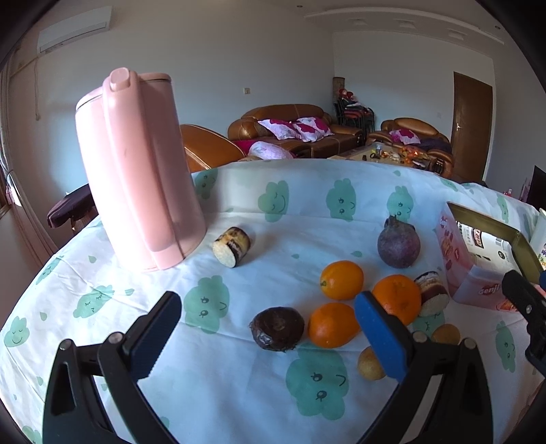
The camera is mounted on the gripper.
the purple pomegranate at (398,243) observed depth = 175 mm
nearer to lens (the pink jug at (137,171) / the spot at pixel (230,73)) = the pink jug at (137,171)
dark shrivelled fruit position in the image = (277,329)
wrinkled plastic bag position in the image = not found
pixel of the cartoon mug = not in view
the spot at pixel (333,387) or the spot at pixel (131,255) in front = the spot at pixel (333,387)
